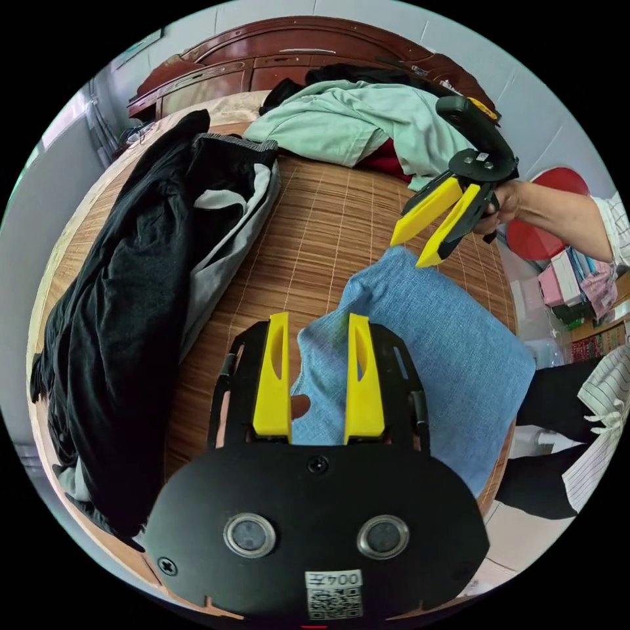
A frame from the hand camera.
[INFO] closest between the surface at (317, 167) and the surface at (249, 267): the surface at (249, 267)
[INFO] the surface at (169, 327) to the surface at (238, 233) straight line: 18.0cm
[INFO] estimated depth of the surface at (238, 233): 27.1cm
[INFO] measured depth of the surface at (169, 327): 20.3cm
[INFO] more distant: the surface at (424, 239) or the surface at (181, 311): the surface at (424, 239)
